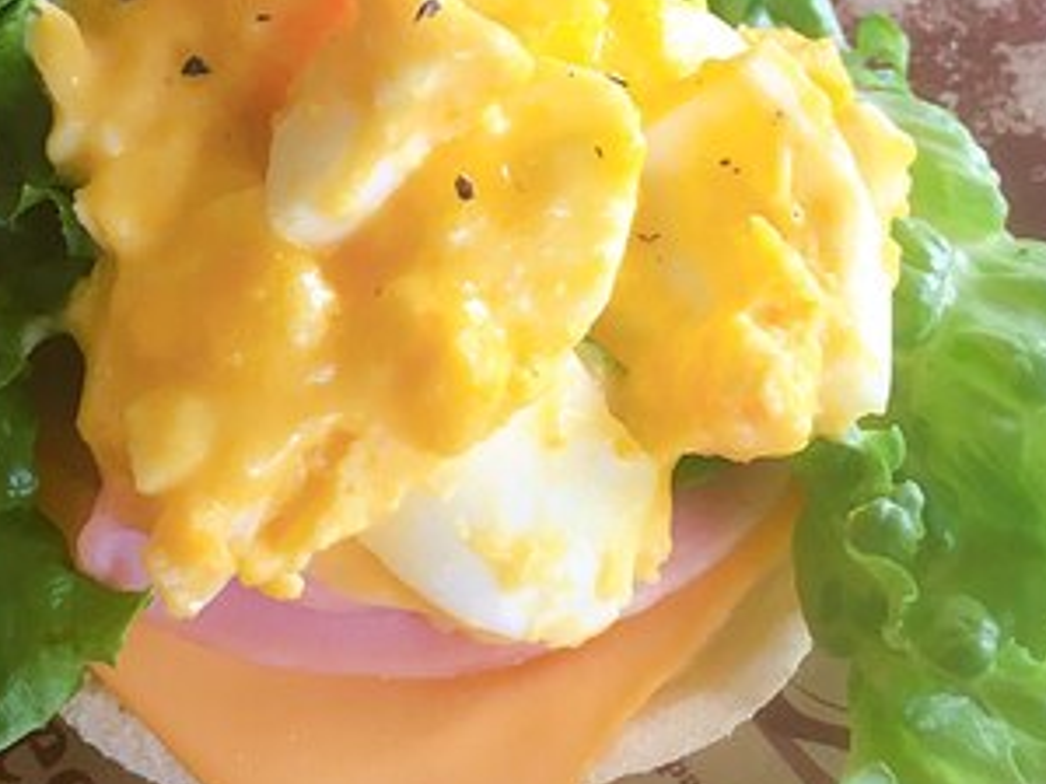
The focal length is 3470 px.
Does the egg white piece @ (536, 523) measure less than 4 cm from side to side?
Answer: Yep.
